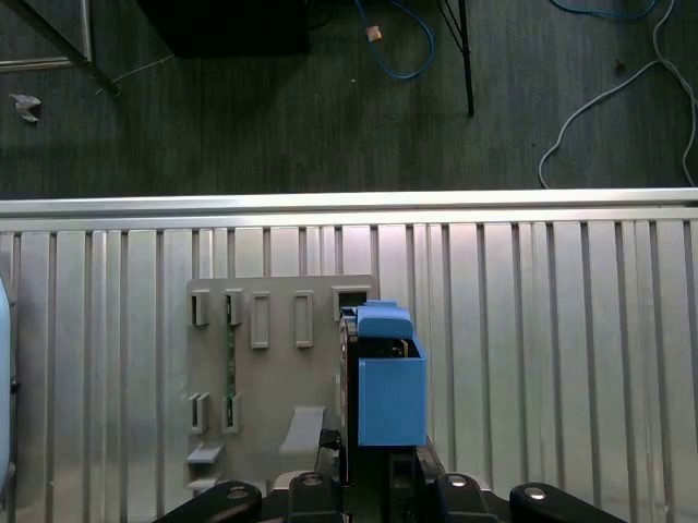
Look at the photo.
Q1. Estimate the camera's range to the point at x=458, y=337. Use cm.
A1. The point at x=458, y=337 sits about 47.7 cm away.

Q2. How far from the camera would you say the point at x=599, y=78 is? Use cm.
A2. Estimated at 137.5 cm.

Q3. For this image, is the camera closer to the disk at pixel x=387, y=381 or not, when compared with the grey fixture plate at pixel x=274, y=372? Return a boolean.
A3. True

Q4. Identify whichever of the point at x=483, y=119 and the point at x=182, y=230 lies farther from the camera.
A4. The point at x=483, y=119 is the farther one.

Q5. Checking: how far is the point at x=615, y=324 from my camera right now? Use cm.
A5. Approximately 48.0 cm.

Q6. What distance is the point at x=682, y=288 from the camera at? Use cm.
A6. It's 48.4 cm away.

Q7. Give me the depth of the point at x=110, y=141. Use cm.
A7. Depth: 132.0 cm.

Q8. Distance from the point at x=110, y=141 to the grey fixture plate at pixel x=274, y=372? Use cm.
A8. ~119.1 cm

